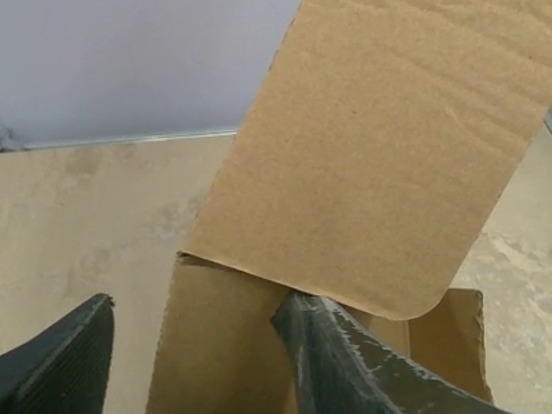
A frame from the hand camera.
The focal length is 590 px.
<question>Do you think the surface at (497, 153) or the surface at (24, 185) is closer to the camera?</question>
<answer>The surface at (497, 153)</answer>
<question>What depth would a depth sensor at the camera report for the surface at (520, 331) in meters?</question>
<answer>~0.534 metres</answer>
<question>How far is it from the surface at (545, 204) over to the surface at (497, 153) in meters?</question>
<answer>~0.561 metres</answer>
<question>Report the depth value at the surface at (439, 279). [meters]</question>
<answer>~0.128 metres</answer>
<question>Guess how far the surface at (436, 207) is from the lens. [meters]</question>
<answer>~0.128 metres</answer>
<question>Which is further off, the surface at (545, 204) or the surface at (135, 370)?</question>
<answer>The surface at (545, 204)</answer>
